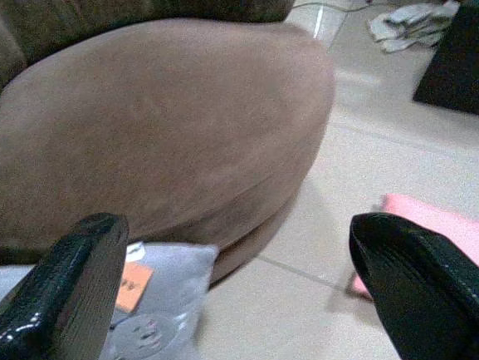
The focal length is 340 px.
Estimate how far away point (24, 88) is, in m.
0.587
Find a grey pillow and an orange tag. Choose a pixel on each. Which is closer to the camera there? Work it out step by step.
Grey pillow: pixel (149, 359), depth ~ 39.5 cm
Orange tag: pixel (134, 278), depth ~ 35.8 cm
Compare the depths: 35.8 < 39.5
Closer: orange tag
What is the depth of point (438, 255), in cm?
6.9
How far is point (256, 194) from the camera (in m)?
0.497
